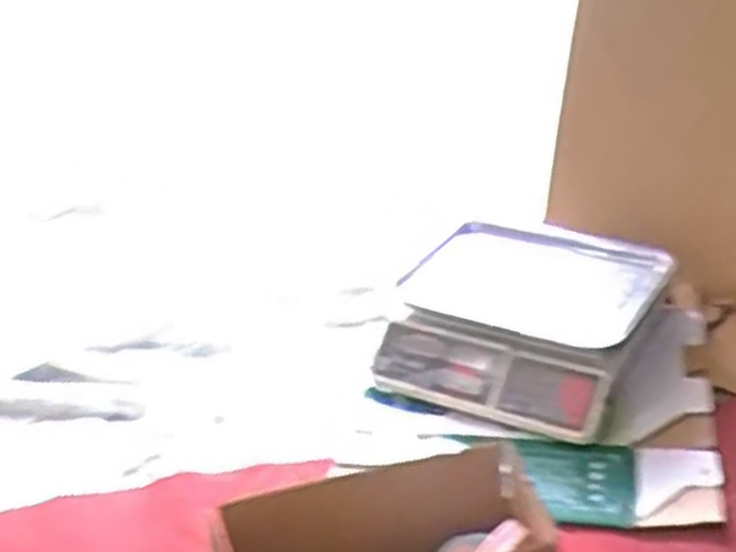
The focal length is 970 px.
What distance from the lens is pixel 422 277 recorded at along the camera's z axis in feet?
4.600

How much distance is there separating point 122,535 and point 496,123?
0.824 m

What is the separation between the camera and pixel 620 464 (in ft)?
3.865

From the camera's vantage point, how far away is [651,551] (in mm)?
1062

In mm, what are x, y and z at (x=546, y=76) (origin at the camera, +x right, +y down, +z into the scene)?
(282, -315, 1532)

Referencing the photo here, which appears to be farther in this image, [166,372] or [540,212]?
[540,212]

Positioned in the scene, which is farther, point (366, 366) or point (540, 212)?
point (540, 212)

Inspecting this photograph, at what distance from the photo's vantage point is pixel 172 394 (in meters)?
1.382

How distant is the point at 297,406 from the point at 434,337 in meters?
0.213

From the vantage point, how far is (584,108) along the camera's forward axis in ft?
5.060

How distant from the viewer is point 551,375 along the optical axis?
4.073 feet

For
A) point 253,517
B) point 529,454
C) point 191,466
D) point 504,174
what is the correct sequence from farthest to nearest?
point 504,174 > point 191,466 > point 529,454 > point 253,517

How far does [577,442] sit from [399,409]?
256 mm

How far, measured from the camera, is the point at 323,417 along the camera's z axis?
1.342m

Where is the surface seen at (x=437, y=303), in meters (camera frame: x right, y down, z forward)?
(0.097, 0.039, 1.363)

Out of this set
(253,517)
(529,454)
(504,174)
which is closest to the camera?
(253,517)

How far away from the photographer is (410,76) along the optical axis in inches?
51.18

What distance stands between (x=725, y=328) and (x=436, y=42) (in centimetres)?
58.5

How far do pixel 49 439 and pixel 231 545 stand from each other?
0.626 metres

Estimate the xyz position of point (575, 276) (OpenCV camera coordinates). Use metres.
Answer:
(0.294, 0.001, 1.368)

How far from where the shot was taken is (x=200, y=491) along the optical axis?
1248mm

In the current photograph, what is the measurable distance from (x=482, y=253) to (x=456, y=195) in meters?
0.143

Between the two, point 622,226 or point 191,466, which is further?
point 622,226
